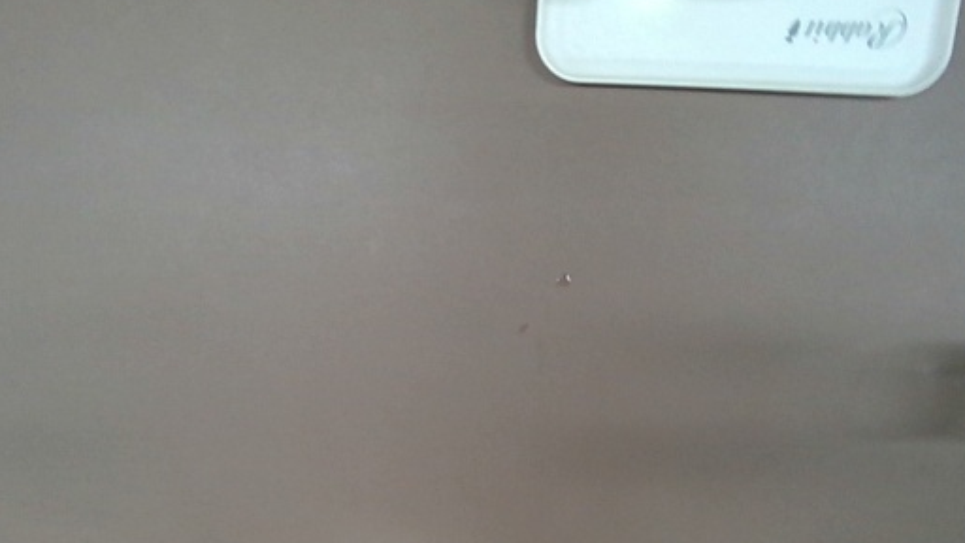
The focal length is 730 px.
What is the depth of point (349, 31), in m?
0.569
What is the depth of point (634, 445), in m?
0.621
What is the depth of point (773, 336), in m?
0.597
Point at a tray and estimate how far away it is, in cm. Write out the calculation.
Pixel: (828, 48)
Edge pixels: (536, 6), (960, 6)
Size in the image = 960 - 536 = 424 px
Physical size ≈ 31.4 cm
Distance = focal length * physical size / size in the image = 730 * 31.4 / 424 = 54.1 cm
